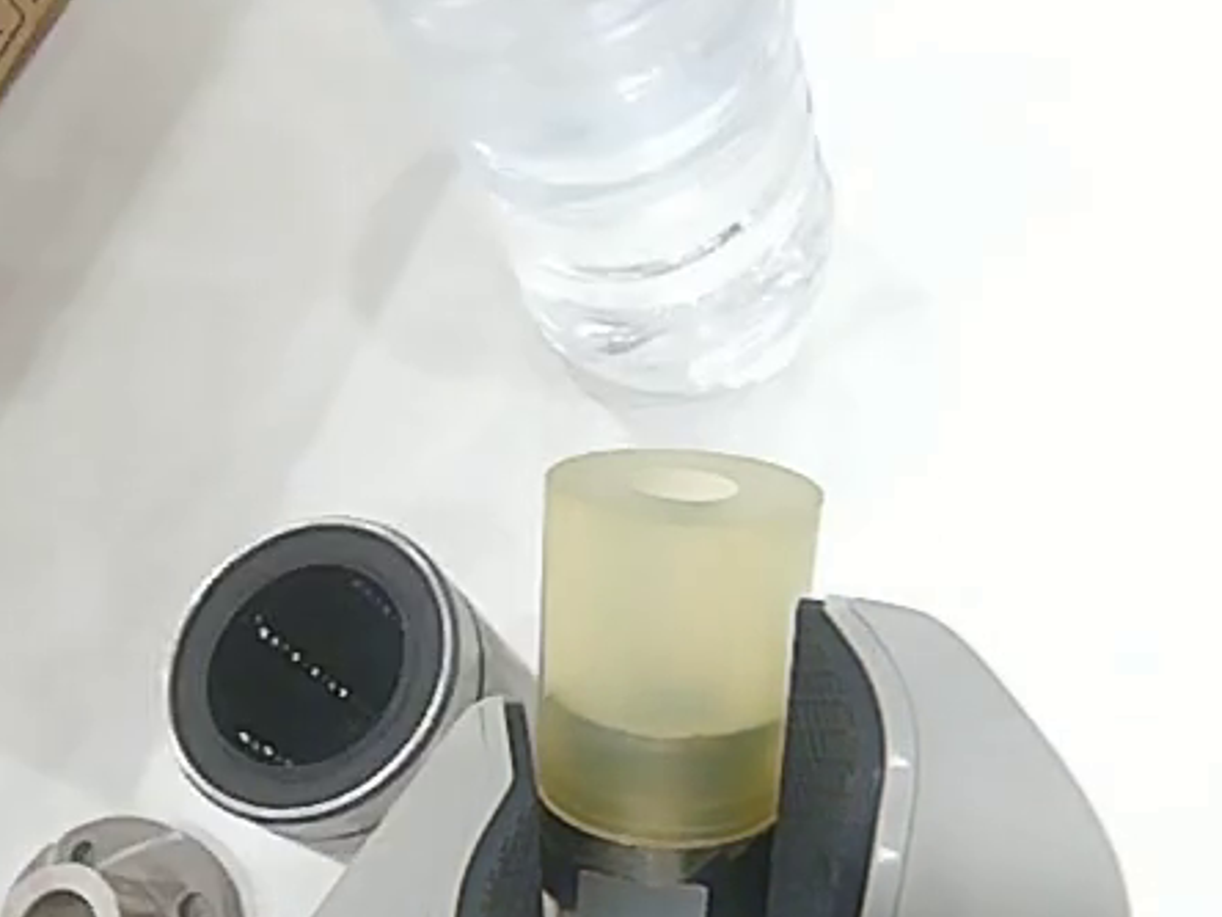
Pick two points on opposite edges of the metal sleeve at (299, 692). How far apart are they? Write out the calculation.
Physical span ≈ 5.0 cm
Endpoints: (214, 803), (412, 546)
Apparent span = √((412 - 214)² + (803 - 546)²) = 324 px
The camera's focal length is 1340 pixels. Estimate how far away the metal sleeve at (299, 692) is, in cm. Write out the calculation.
Distance = focal length · physical span / apparent span = 1340 · 5.0 / 324 = 20.7 cm
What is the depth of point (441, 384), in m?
0.307
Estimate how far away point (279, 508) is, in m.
0.305
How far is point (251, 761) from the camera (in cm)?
20.7
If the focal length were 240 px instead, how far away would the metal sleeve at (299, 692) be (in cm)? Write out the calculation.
Distance = focal length · physical span / apparent span = 240 · 5.0 / 324 = 3.7 cm
